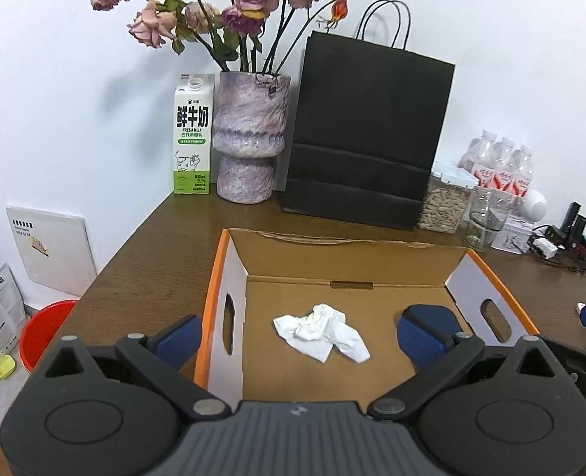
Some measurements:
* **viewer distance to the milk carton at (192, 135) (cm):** 52.2
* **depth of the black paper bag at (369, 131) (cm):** 48.9
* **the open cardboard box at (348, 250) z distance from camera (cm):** 37.1
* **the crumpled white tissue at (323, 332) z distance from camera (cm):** 29.7
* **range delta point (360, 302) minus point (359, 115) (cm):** -10.9
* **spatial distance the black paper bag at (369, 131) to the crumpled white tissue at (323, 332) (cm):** 35.0
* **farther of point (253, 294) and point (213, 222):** point (213, 222)
